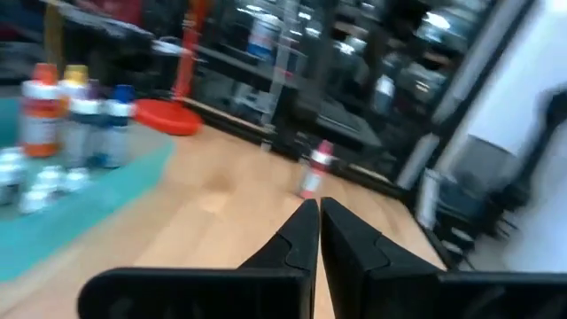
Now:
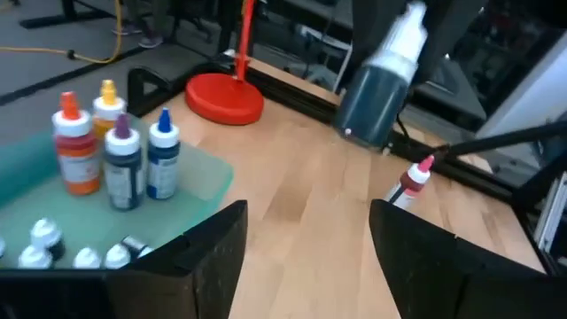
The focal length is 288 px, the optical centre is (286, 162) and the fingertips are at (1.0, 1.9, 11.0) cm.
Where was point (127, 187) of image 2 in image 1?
[83, 145]
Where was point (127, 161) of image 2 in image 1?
[86, 120]
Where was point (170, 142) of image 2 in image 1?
[123, 111]
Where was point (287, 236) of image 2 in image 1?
[219, 199]
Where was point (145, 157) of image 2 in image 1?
[100, 126]
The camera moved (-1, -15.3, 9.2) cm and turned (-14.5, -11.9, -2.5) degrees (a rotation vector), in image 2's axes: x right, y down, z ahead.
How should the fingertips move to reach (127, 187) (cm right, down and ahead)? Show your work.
In image 1: (83, 145)
Lens distortion: small
Without the rotation = (83, 145) rotated by (14.5, 11.9, 2.5) degrees = (157, 68)
Parallax in y = 68 - 187 = -119 px
Pixels from centre = 68 - 162 = -94 px
Depth = (focal length · move down - pixels from centre · move ahead) / parallax = (288 · (-15.3) - (-94) · 9.2) / (-119) = (-4406.4 - (-864.8)) / (-119) = -3541.6 / (-119) = 29.8 cm
Right of the camera ≈ -16.7 cm
Down from the camera ≈ 2.6 cm
Offset = (right, down, depth) - fingertips = (-16.7, 2.6, 29.8) - (1.0, 1.9, 11.0) = (-17.7, 0.7, 18.8) cm
Would the fingertips close on that exact spot? no
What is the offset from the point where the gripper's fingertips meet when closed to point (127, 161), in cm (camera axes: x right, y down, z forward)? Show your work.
In image 1: (86, 120)
Lens distortion: small
Without the rotation = (86, 120) rotated by (14.5, 11.9, 2.5) degrees = (158, 43)
Parallax in y = 43 - 161 = -118 px
Pixels from centre = 43 - 162 = -119 px
Depth = (focal length · move down - pixels from centre · move ahead) / parallax = (288 · (-15.3) - (-119) · 9.2) / (-118) = (-4406.4 - (-1094.8)) / (-118) = -3311.6 / (-118) = 28.1 cm
Right of the camera ≈ -15.7 cm
Down from the camera ≈ -0.1 cm
Offset = (right, down, depth) - fingertips = (-15.7, -0.1, 28.1) - (1.0, 1.9, 11.0) = (-16.7, -2.0, 17.1) cm
Would the fingertips close on that exact spot? no
